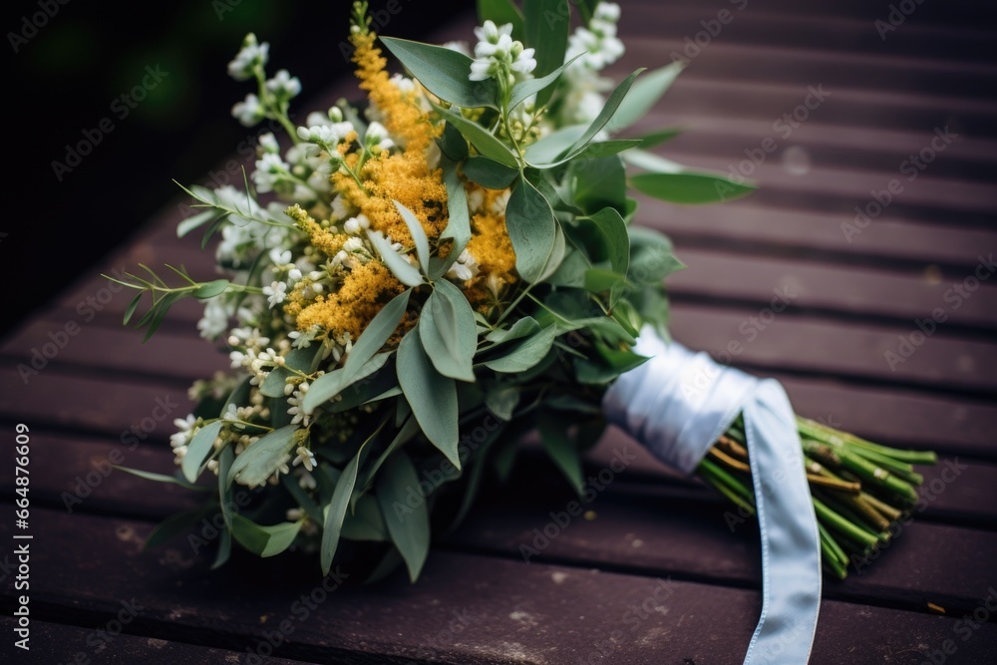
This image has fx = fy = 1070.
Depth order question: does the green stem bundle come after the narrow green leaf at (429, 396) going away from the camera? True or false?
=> True
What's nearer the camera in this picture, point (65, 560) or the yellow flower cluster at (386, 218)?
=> The yellow flower cluster at (386, 218), by the look of it.
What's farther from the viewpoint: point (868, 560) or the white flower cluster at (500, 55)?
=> I think point (868, 560).
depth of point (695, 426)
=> Approximately 492 millimetres.
